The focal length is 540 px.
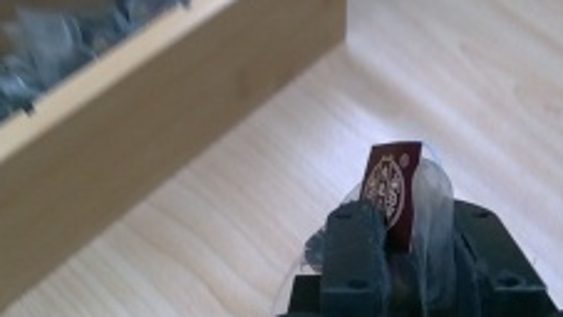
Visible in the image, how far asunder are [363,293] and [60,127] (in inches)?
6.26

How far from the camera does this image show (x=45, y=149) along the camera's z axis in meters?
0.206

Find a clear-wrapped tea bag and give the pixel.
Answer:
(432, 199)

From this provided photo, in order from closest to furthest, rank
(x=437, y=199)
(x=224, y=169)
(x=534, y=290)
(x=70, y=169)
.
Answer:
(x=534, y=290)
(x=437, y=199)
(x=70, y=169)
(x=224, y=169)

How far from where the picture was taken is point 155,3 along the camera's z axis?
0.257 meters

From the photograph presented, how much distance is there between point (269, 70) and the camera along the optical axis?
272 millimetres

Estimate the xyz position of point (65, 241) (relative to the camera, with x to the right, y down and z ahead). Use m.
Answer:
(-0.092, 0.036, 0.245)

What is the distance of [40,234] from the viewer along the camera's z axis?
0.232 metres

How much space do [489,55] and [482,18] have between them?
0.089 ft

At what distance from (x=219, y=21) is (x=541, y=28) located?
0.188 metres

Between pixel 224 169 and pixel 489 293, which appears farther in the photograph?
pixel 224 169

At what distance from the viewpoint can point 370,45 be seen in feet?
0.987

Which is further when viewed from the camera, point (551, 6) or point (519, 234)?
point (551, 6)

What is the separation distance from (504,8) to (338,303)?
28.3 cm

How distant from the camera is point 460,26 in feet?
0.994

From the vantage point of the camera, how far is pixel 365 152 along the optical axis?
0.268 metres

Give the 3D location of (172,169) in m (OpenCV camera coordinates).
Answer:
(-0.051, 0.006, 0.267)

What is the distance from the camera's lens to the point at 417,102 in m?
0.280
